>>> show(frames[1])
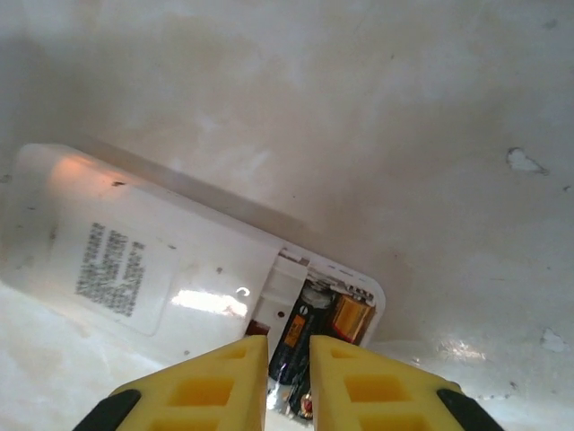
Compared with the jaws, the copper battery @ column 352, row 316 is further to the right in the image.
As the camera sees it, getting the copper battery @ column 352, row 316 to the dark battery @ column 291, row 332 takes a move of 0.7 inches left, 0.2 inches down and 0.1 inches forward.
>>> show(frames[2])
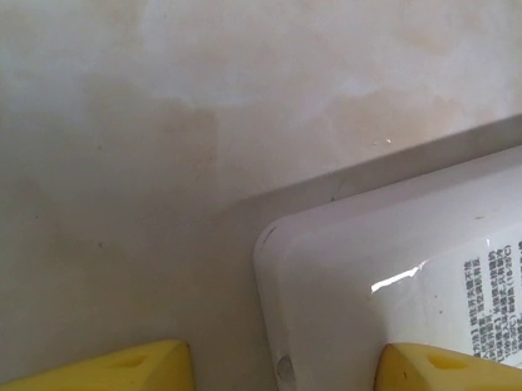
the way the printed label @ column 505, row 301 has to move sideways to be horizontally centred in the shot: left.
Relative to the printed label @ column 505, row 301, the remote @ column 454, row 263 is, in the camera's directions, 0.5 inches left, 0.4 inches up and 0.3 inches back.
